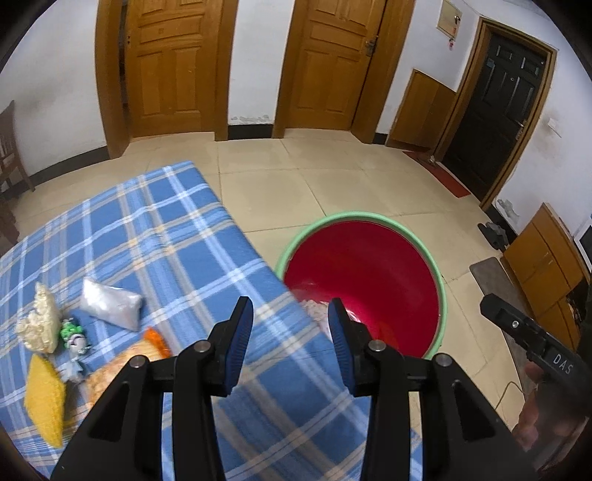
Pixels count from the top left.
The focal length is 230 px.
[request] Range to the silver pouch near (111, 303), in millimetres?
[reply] 145 millimetres.
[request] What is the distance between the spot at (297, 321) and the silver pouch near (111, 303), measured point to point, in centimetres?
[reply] 16.9 centimetres.
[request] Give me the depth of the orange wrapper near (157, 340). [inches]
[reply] 5.8 inches.
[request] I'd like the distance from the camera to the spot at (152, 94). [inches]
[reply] 49.6 inches.
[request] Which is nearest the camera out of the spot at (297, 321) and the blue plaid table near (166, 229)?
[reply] The spot at (297, 321).
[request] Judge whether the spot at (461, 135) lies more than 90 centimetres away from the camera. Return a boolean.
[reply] True
